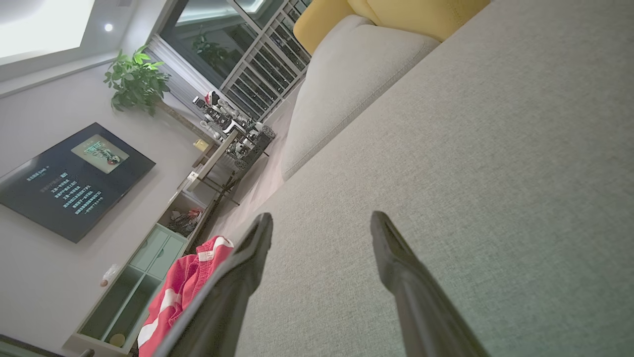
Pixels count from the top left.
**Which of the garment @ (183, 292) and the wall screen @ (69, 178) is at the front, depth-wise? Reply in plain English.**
Checking the garment @ (183, 292) against the wall screen @ (69, 178), the one with less depth is the garment.

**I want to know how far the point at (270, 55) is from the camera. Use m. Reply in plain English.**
The z-distance from the camera to the point at (270, 55) is 3.79 m.

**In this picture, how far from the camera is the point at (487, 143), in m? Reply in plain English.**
Measured from the camera, the point at (487, 143) is 0.20 m away.

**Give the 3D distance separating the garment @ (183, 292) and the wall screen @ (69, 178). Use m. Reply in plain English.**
Measured in 3D, the distance from the garment @ (183, 292) to the wall screen @ (69, 178) is 2.67 m.

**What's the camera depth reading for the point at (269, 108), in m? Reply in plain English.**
The point at (269, 108) is at a depth of 4.30 m.

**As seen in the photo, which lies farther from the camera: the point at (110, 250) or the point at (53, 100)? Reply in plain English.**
Out of the point at (110, 250) and the point at (53, 100), the one further from the camera is the point at (53, 100).

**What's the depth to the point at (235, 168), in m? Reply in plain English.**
In this image, the depth of the point at (235, 168) is roughly 3.76 m.

